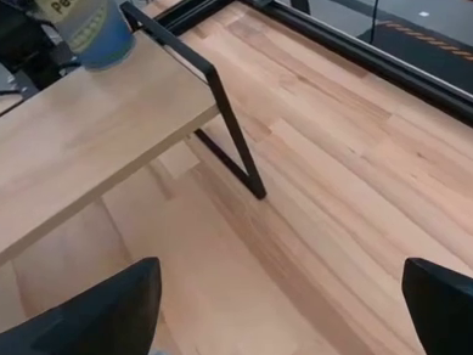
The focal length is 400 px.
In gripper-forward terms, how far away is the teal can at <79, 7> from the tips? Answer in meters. roughly 0.319 meters
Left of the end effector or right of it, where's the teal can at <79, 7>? left
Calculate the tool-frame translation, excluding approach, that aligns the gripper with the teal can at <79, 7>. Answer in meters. 0.174 meters left and 0.099 meters up
